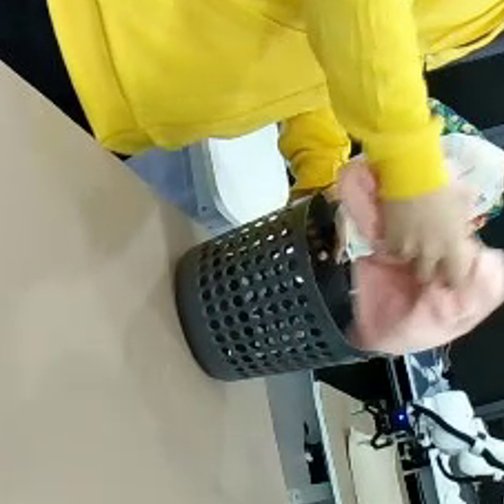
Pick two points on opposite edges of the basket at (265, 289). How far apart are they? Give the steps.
True size ≈ 19.6 cm
Opposite edges: (247, 224), (282, 371)
Size in pixels = √((282 - 247)² + (371 - 224)²) = 151 px
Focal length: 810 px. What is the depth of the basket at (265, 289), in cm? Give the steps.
Distance from the camera = focal length × true size / size in pixels = 810 × 19.6 / 151 = 105.1 cm
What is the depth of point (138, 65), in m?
0.87
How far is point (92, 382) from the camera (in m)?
0.75
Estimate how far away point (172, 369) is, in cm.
95.3
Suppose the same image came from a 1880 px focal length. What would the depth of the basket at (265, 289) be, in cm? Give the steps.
Distance from the camera = focal length × true size / size in pixels = 1880 × 19.6 / 151 = 244.0 cm
